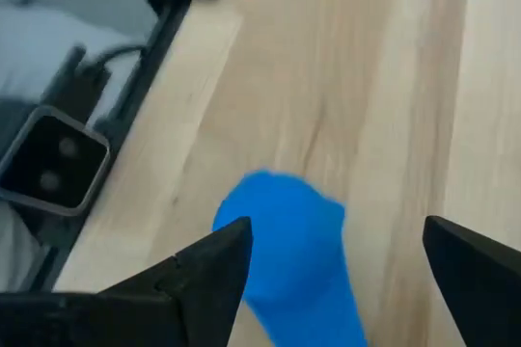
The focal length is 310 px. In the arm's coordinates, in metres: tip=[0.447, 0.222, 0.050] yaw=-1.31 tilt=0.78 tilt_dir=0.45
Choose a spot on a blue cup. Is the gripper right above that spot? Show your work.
Blue cup: at (286, 255)
Spot straight below the gripper: (344, 247)
Offset right in the picture ≈ -0.023 m
Offset up in the picture ≈ -0.005 m
Picture right, in the arm's axes = (cos(yaw), sin(yaw)) = (cos(-1.31), sin(-1.31)) = (0.258, -0.966)
Picture up, in the arm's axes = (-sin(yaw), cos(yaw)) = (0.966, 0.258)
Move = offset right × picture right + offset up × picture up = -0.023 × (0.258, -0.966) + (-0.005) × (0.966, 0.258) = (-0.011, 0.021) m
Goal = tip + move = (0.447, 0.222) + (-0.011, 0.021) = (0.436, 0.243) m
Length of the move = √((-0.011)² + 0.021²) = 0.024 m
Lined up (within 0.02 m)? 0.024 ≥ 0.02, so no
